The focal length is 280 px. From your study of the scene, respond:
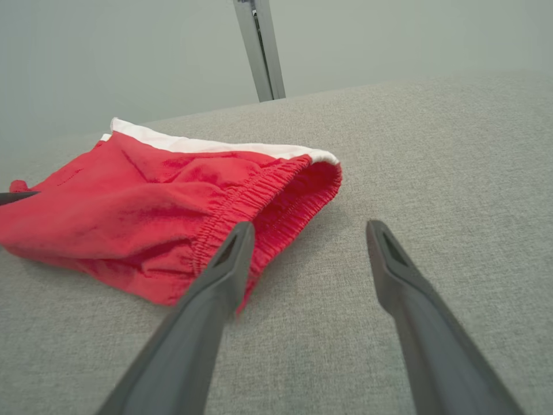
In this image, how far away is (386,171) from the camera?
227mm

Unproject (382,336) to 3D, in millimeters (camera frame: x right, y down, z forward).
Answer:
(54, 66, 141)

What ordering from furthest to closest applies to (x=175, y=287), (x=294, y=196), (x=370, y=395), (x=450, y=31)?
(x=450, y=31), (x=294, y=196), (x=175, y=287), (x=370, y=395)

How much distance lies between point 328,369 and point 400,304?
8.2 cm

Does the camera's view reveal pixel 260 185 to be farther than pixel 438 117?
No

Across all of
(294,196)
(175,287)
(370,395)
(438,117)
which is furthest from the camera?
(438,117)

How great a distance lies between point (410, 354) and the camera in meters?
0.066

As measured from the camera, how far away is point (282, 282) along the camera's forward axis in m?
0.173

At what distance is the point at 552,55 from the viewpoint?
2.060ft

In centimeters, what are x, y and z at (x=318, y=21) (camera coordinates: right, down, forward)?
(9.5, -42.3, 63.1)

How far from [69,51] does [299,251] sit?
829 millimetres

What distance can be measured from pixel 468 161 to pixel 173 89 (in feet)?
2.400

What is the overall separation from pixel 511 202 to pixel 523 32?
2.391 ft

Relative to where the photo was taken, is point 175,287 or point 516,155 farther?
point 516,155

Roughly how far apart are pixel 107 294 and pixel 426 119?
0.314 meters

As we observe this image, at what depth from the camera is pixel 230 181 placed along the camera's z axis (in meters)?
0.158

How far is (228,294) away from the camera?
8.5 cm

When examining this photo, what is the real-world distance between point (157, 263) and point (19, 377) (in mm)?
112

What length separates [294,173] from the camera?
0.155 meters

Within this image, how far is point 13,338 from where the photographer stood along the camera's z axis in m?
0.188

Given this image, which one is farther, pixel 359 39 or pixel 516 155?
pixel 359 39

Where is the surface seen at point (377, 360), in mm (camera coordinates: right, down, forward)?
(49, 75, 135)

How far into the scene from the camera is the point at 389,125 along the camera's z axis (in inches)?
11.01
